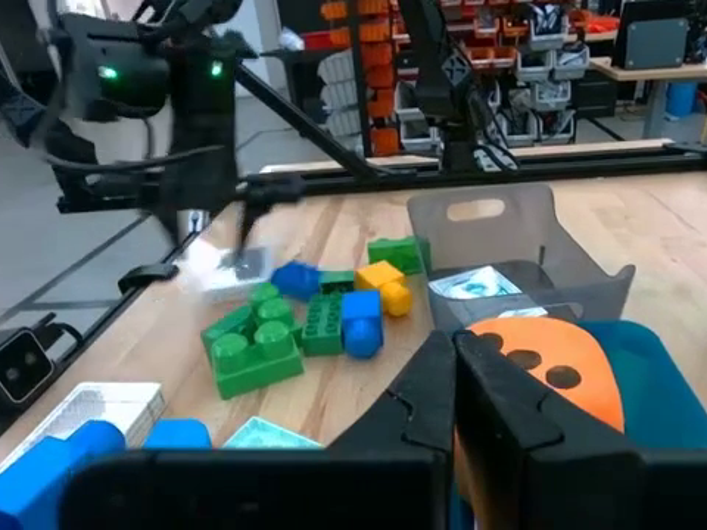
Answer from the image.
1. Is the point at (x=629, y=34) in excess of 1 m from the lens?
Yep
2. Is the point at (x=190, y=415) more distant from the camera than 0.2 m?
Yep
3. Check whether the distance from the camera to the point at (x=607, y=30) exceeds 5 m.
Nope
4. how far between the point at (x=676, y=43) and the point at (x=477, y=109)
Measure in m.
1.83 m
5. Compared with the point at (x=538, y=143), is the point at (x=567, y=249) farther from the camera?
Nope
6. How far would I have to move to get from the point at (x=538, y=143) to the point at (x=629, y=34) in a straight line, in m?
0.57 m
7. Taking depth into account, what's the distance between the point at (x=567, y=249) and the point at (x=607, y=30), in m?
2.62 m
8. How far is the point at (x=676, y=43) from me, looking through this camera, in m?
1.86 m
